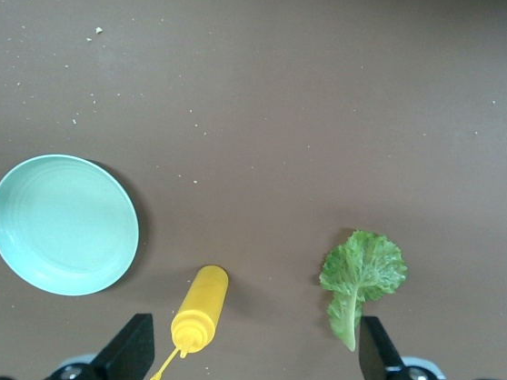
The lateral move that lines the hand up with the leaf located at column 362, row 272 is 12.7 cm to the right.
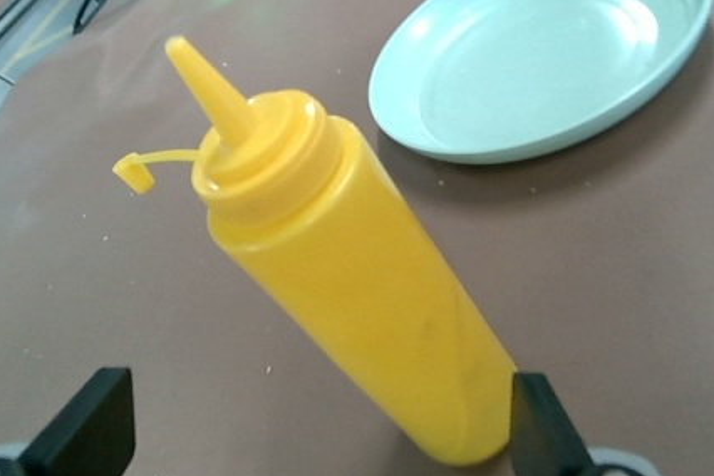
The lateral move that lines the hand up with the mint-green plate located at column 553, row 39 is 12.2 cm to the right.
